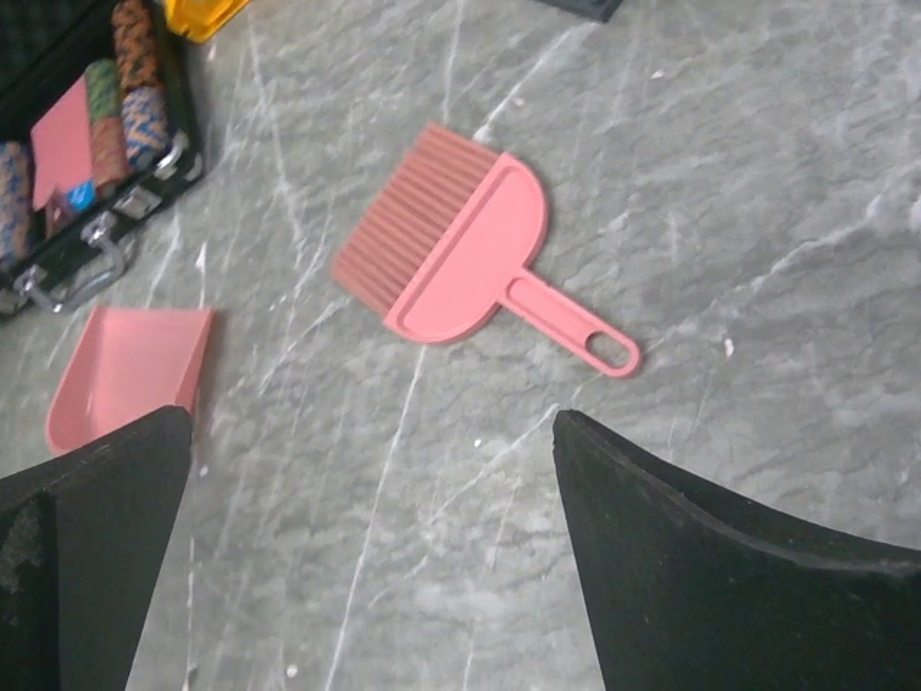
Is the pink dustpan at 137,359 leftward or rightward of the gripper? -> Left.
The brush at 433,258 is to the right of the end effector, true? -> Yep.
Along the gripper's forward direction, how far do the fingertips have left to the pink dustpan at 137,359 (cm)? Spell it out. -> Twenty-two centimetres.
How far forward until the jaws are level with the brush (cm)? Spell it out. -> Nineteen centimetres.
